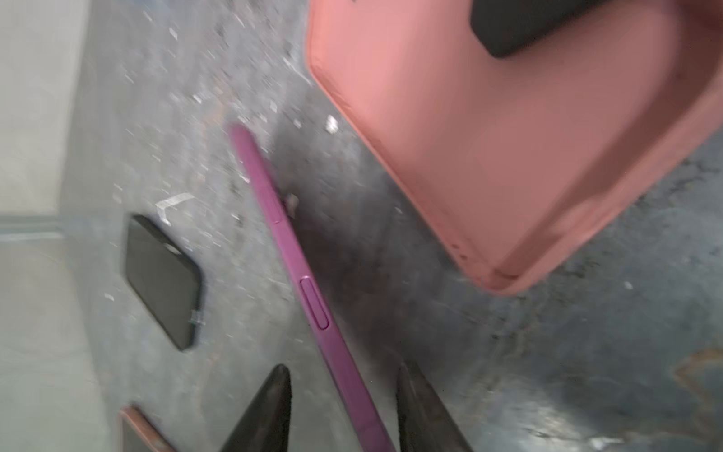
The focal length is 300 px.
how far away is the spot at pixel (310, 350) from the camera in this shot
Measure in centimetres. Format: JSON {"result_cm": 18.0}
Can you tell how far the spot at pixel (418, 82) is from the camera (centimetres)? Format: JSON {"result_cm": 11.3}
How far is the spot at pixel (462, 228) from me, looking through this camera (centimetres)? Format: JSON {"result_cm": 10.6}
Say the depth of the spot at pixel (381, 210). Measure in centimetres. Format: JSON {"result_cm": 14.8}
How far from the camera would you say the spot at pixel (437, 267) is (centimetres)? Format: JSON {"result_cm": 13.5}
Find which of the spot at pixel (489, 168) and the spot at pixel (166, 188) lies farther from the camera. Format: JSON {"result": "spot at pixel (166, 188)"}
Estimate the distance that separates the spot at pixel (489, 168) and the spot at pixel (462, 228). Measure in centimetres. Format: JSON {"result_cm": 2.0}
